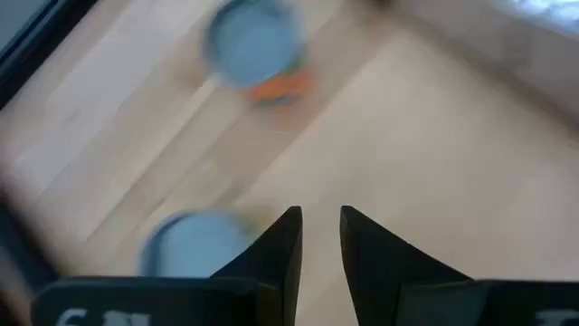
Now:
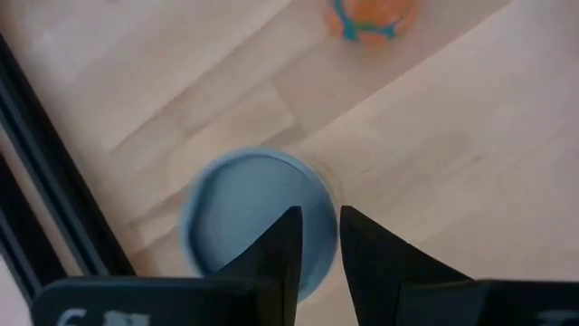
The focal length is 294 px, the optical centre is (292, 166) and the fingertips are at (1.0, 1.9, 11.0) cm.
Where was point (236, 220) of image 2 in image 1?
[186, 270]
